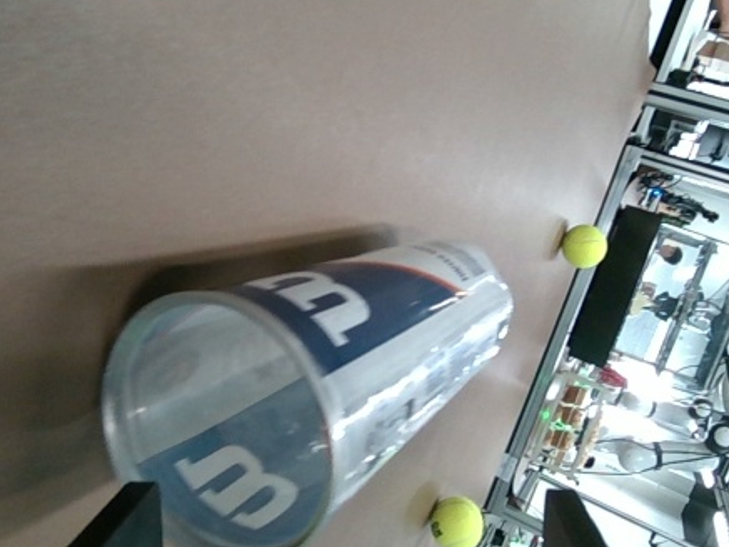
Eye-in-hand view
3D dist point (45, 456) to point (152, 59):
11 centimetres
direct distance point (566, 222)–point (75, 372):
87 centimetres
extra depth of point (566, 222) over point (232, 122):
76 centimetres
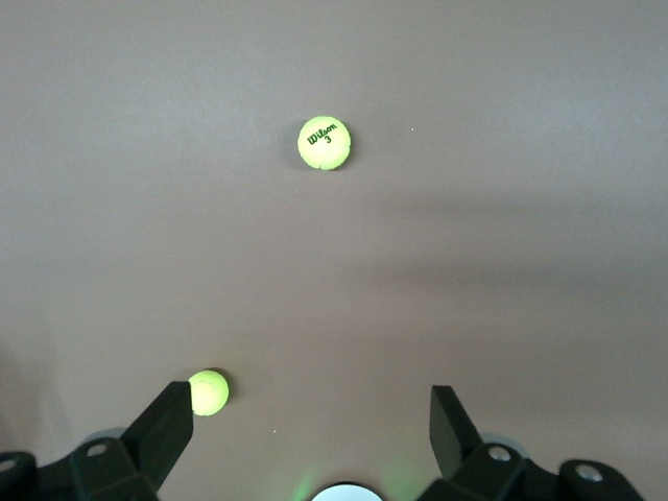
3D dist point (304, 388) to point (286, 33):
53 centimetres
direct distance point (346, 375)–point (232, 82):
47 centimetres
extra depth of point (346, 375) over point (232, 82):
10 centimetres
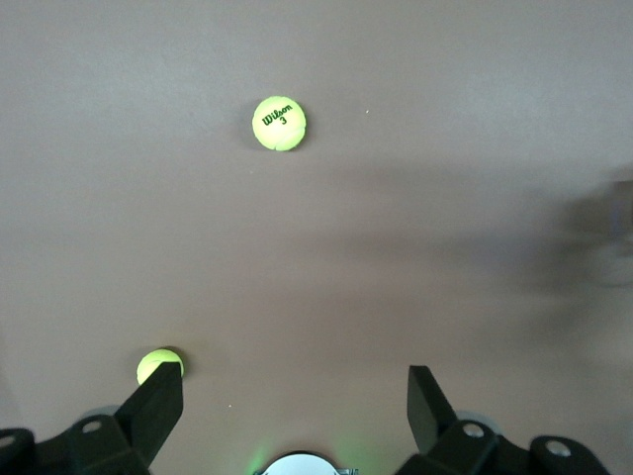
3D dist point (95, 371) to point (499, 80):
77 centimetres
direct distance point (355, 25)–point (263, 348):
50 centimetres
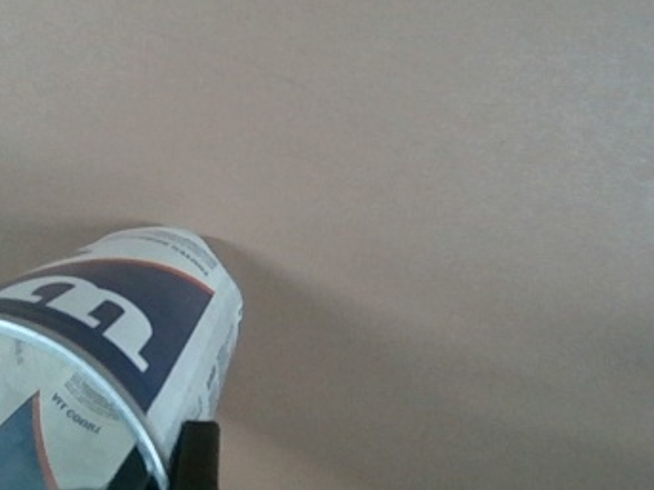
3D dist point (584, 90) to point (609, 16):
3 centimetres
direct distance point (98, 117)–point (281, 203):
9 centimetres
